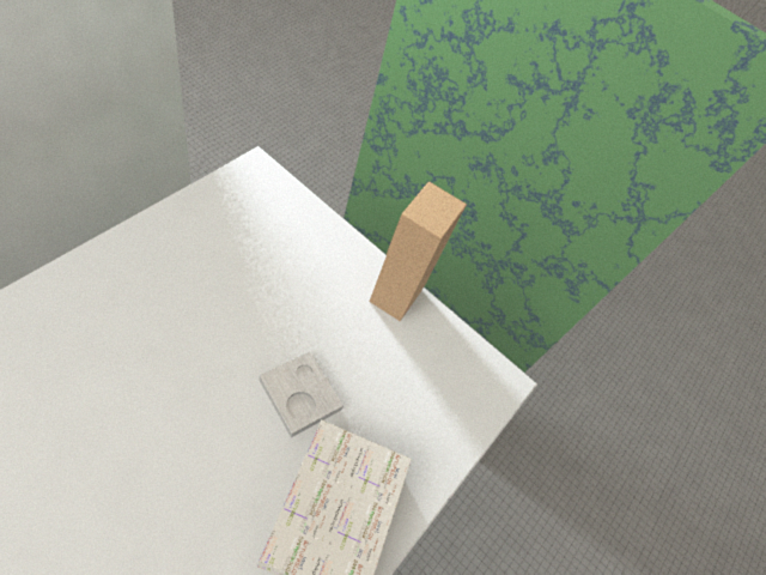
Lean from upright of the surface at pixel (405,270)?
approximately 0°
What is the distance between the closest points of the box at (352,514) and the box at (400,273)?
approximately 176 mm
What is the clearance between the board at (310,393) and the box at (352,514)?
approximately 10 mm
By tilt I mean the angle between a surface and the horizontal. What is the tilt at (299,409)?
approximately 0°
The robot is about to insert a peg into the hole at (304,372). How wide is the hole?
approximately 19 mm
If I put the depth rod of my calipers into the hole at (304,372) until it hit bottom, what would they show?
approximately 4 mm
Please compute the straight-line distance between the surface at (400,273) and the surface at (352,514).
approximately 261 mm
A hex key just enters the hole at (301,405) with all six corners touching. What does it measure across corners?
approximately 32 mm
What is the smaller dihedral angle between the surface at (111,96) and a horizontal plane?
approximately 90°
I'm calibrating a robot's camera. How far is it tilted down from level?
approximately 55°
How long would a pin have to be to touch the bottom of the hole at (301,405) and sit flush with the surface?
approximately 7 mm
